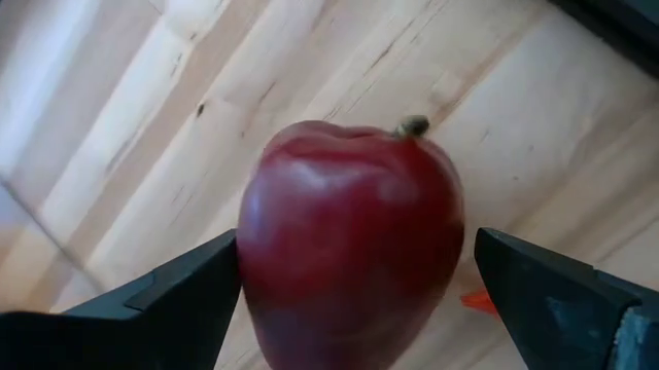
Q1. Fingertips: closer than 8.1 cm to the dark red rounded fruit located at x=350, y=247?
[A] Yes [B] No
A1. [A] Yes

